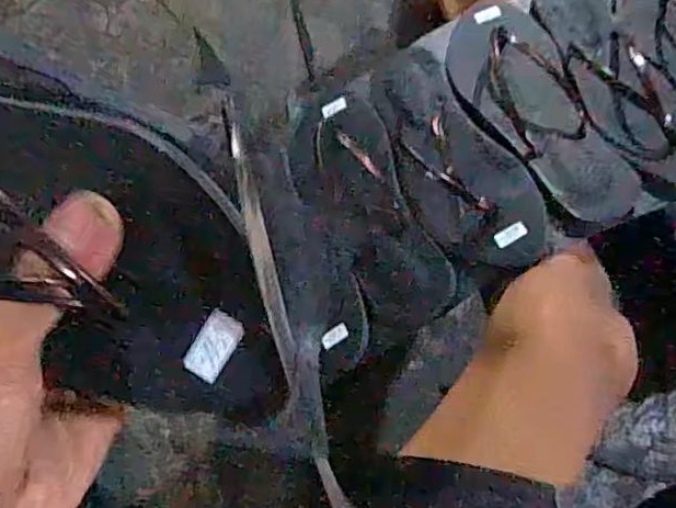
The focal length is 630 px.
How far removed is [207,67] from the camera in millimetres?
680

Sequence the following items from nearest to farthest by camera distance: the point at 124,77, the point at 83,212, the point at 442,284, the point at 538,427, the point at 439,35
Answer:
the point at 83,212 < the point at 538,427 < the point at 442,284 < the point at 439,35 < the point at 124,77

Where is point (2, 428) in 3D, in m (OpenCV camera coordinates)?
(-0.113, 0.059, 0.212)

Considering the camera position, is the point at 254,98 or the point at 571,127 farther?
the point at 254,98

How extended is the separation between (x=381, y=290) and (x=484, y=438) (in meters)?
0.15

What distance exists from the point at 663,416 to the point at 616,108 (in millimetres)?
322

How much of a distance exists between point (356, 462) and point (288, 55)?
0.43 meters

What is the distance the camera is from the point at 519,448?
0.44 meters

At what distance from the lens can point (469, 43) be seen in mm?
582

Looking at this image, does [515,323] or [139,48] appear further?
[139,48]

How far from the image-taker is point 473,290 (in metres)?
0.50

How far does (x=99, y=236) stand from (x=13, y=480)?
91 millimetres

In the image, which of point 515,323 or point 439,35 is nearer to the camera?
point 515,323

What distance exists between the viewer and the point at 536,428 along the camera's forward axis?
17.36 inches

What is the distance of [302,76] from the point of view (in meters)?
0.68

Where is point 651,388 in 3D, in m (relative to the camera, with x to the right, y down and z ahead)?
(0.324, 0.139, 0.632)

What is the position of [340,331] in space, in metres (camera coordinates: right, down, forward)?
(0.002, 0.066, 0.527)

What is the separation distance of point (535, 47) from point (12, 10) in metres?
0.54

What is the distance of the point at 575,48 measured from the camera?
570 mm

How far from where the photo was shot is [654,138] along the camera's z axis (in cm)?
52.3

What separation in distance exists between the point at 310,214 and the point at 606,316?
260 millimetres

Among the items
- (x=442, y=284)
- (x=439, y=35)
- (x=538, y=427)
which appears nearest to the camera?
(x=538, y=427)

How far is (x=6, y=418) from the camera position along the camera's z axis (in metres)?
0.21
